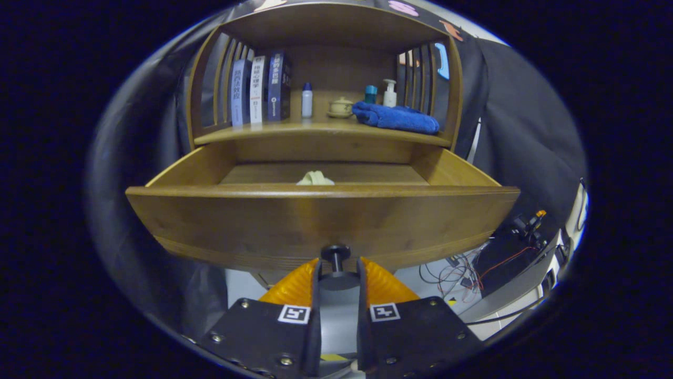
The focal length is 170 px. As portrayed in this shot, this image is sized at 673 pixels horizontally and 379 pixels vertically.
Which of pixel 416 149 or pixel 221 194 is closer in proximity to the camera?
pixel 221 194

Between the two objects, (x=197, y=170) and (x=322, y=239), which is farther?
(x=197, y=170)

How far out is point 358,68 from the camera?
457mm

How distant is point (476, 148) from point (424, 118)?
2.911ft

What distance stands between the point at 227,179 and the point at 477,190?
453 millimetres

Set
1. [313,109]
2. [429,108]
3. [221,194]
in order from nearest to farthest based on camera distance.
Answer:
1. [221,194]
2. [429,108]
3. [313,109]

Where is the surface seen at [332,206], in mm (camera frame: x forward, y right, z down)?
(119, -5, 7)

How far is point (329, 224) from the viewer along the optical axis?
0.130 m

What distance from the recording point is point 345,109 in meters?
0.456

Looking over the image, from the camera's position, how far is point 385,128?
1.051ft

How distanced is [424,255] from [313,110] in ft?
1.976

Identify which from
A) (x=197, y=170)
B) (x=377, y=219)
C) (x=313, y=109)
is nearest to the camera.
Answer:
(x=377, y=219)

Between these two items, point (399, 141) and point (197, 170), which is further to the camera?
point (399, 141)

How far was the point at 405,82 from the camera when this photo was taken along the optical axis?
42.2 centimetres

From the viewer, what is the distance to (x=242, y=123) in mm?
380

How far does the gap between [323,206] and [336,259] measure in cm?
5.7

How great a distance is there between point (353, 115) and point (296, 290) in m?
0.554

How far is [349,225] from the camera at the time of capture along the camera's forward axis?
13.2cm

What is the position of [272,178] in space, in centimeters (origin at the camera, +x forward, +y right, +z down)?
(34.9, -14.5, -4.4)

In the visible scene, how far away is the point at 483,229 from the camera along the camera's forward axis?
0.591 ft

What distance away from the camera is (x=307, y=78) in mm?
463

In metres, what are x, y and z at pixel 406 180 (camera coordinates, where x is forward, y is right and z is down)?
(0.377, 0.153, -0.042)

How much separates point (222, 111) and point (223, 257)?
41.7 cm
